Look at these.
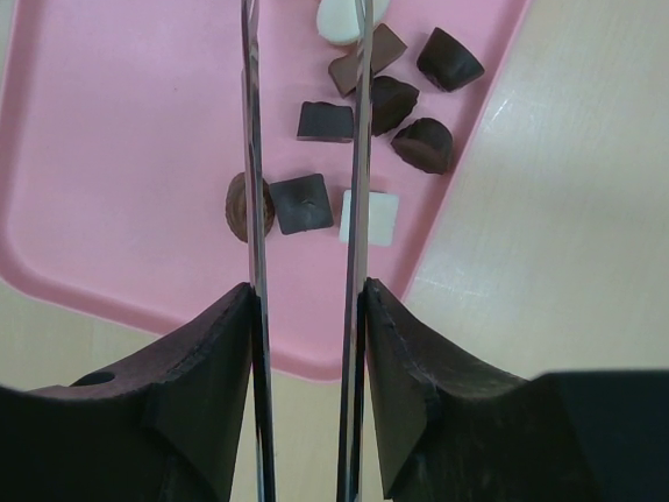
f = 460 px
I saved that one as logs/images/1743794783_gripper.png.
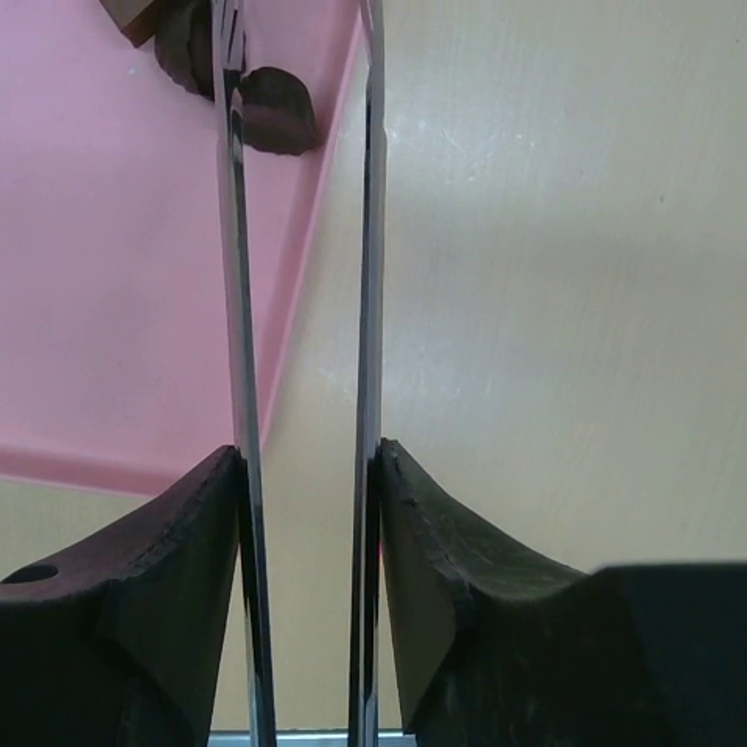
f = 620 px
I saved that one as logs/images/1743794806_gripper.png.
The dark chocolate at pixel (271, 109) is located 4 in from the end effector's fingertips.
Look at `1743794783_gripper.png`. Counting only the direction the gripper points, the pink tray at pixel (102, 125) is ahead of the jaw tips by 4 in.
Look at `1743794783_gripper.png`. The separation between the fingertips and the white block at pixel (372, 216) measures 3 in.
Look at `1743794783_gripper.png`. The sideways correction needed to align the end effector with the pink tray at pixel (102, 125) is 4 in left.
